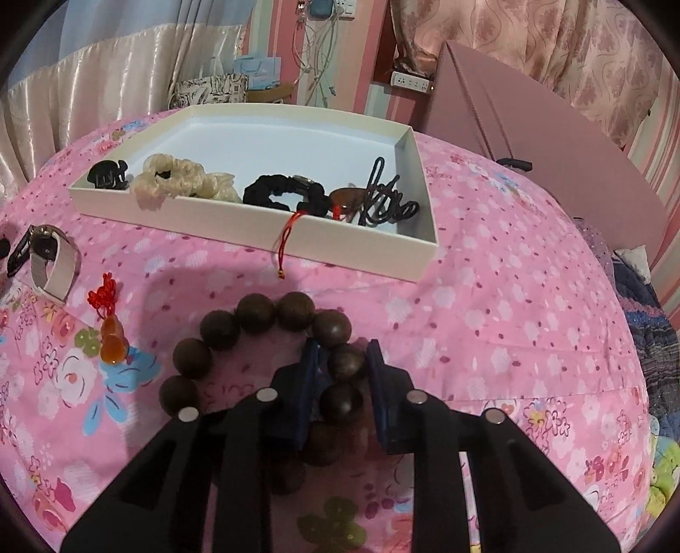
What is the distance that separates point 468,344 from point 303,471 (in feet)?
0.356

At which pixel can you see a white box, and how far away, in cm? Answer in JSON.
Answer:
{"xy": [212, 218], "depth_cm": 14.4}

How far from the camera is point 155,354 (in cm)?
10.5

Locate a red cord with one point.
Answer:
[289, 229]

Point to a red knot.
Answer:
[105, 296]

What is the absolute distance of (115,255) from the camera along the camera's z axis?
0.451ft

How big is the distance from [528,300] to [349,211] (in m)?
0.153

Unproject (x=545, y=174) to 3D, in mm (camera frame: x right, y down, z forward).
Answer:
(856, -439, 781)

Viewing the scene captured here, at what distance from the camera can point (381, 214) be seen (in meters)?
0.189

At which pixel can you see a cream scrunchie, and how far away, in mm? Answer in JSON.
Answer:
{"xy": [178, 179], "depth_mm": 132}

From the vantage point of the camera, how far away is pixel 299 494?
0.078 metres

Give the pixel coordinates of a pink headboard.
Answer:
(531, 98)

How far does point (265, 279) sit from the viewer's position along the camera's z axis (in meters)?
0.147

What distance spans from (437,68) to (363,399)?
1020 mm

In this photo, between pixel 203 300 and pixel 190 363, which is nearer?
pixel 190 363

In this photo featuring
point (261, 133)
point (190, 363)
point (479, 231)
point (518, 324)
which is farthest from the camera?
point (261, 133)

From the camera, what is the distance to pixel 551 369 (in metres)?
0.126

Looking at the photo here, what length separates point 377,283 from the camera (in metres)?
0.156

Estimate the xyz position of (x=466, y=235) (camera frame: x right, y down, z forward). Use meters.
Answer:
(0.103, -0.036, 0.195)

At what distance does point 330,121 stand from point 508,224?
0.814ft

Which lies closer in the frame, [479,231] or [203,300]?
[203,300]

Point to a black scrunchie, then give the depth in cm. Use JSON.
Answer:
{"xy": [277, 191], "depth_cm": 18.8}

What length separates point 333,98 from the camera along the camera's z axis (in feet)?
2.842
